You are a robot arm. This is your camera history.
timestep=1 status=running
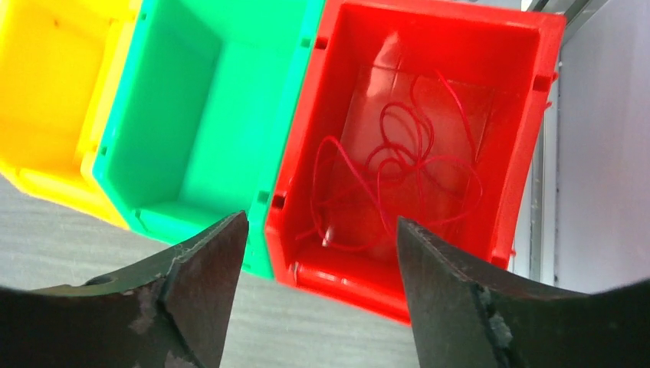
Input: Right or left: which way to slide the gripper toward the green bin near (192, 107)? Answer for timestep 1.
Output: left
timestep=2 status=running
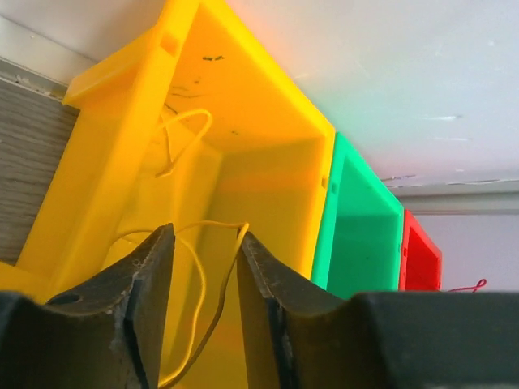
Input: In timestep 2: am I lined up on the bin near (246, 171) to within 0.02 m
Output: no
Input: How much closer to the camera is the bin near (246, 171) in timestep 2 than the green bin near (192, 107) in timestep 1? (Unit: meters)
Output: 0.045 m
